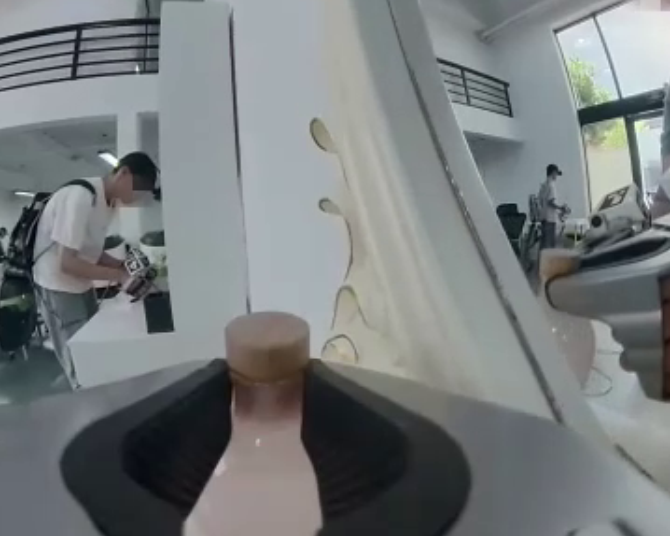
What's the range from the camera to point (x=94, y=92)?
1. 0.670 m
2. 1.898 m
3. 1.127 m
2.

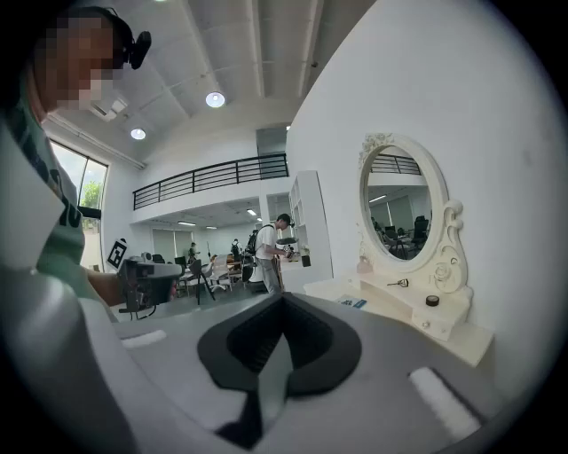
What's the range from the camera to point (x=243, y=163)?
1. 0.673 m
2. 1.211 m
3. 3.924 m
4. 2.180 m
3.

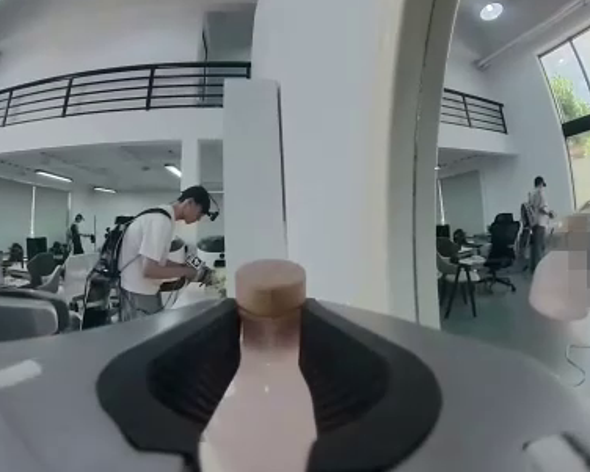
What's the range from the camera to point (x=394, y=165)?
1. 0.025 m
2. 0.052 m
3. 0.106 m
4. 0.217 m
4.

